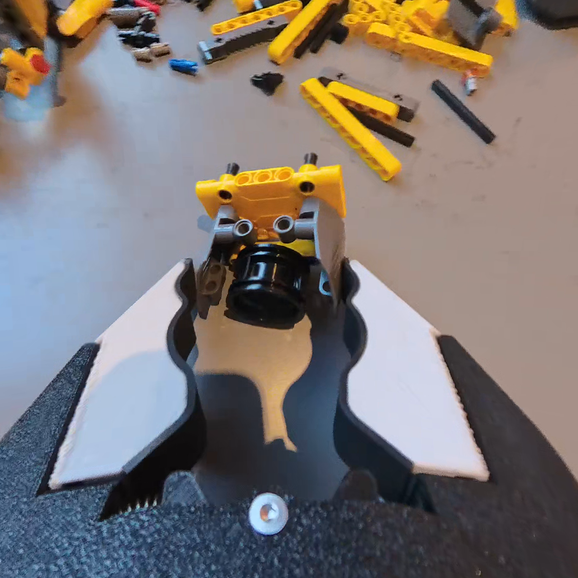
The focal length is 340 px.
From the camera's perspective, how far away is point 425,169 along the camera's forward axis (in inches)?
7.07

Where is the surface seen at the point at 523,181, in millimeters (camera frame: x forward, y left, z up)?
(181, -118, 55)

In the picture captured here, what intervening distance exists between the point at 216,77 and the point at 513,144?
6.46 inches

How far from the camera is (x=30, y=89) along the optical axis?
177mm

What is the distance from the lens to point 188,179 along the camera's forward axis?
0.167 m

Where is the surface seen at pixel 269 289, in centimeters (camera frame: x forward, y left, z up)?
(12.1, 0.8, 0.0)

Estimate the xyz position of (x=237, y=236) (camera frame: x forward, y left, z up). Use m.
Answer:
(0.127, 0.020, 0.020)

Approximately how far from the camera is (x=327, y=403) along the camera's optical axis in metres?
0.138

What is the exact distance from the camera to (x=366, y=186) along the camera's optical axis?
17.3 centimetres

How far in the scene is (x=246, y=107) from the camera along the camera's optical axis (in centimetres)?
18.4

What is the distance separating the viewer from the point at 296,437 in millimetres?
132

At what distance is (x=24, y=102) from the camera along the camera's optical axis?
6.84 inches

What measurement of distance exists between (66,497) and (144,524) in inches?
0.67

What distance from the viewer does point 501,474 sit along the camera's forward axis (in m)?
0.063
